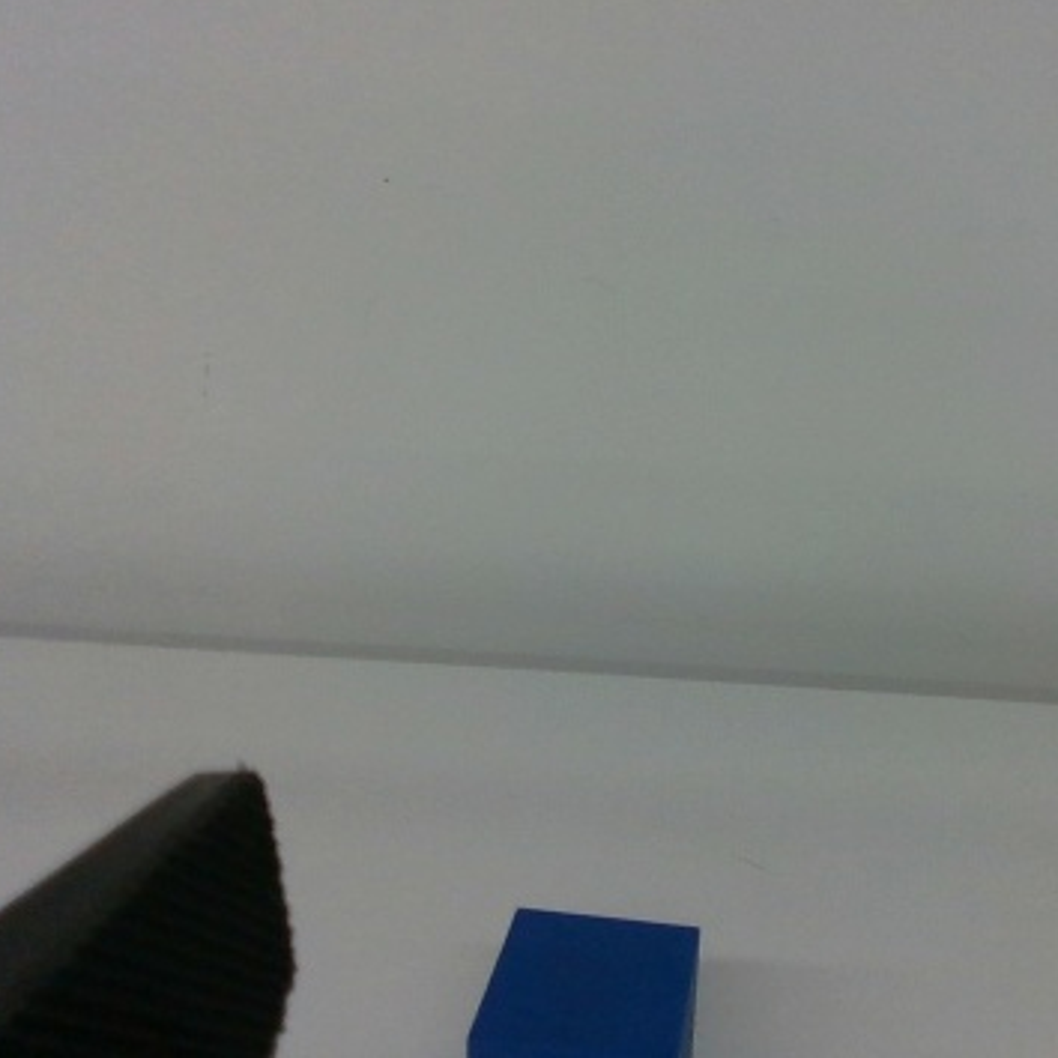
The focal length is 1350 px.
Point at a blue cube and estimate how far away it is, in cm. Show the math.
Position in the image: (593, 978)
Opposite edges: (491, 983), (694, 983)
Apparent size = 694 - 491 = 203 px
Actual size ≈ 5.6 cm
Depth = focal length · actual size / apparent size = 1350 · 5.6 / 203 = 37.2 cm
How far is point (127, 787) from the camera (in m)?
0.502
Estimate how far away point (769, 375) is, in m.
0.607
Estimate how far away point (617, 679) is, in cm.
60.8
